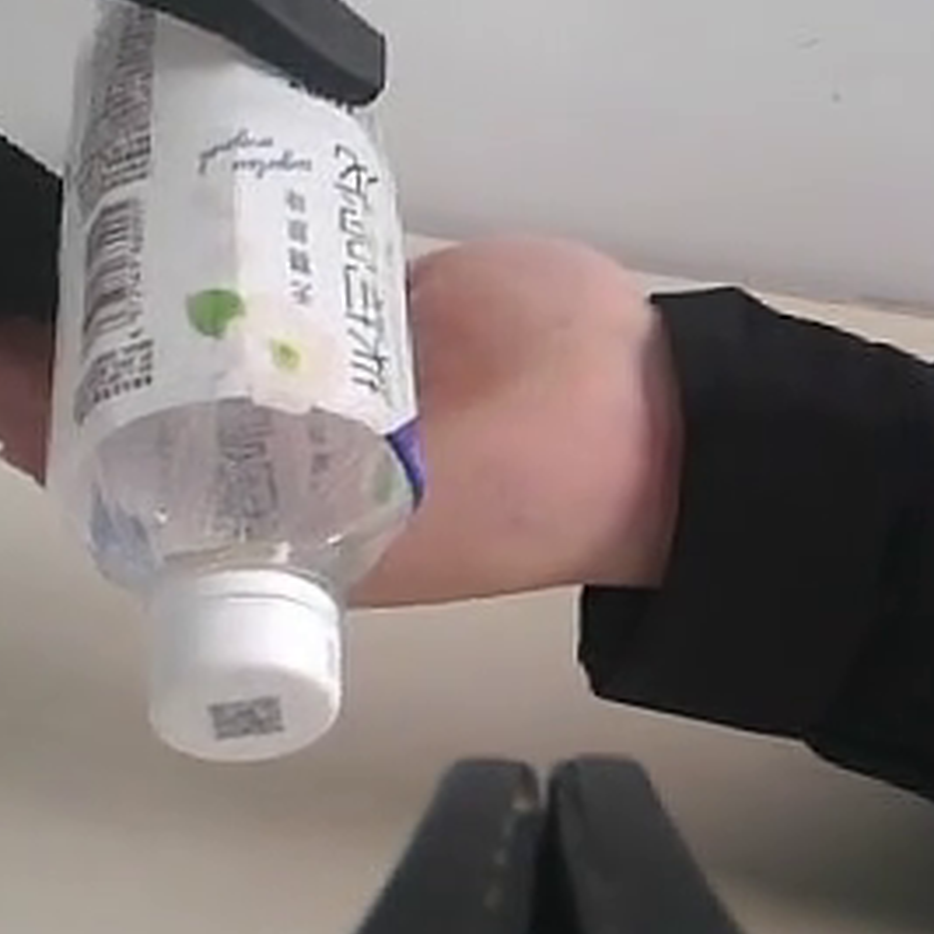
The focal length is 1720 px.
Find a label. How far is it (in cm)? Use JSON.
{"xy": [232, 208], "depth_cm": 27.5}
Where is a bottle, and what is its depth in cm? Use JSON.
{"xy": [232, 435], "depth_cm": 24.9}
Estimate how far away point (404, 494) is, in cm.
26.3
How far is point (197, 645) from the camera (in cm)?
24.2
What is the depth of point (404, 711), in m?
0.43
